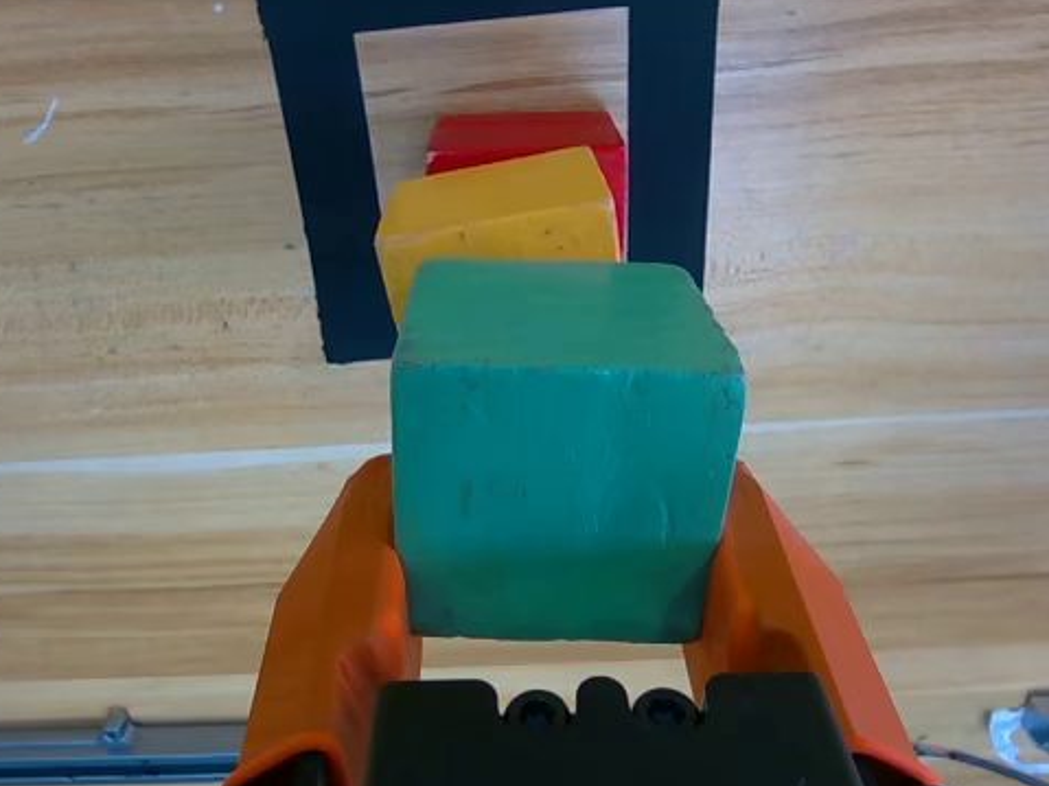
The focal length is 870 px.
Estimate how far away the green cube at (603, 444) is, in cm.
10.1
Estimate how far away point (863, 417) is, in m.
0.24
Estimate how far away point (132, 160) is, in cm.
21.2
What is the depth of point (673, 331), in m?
0.10
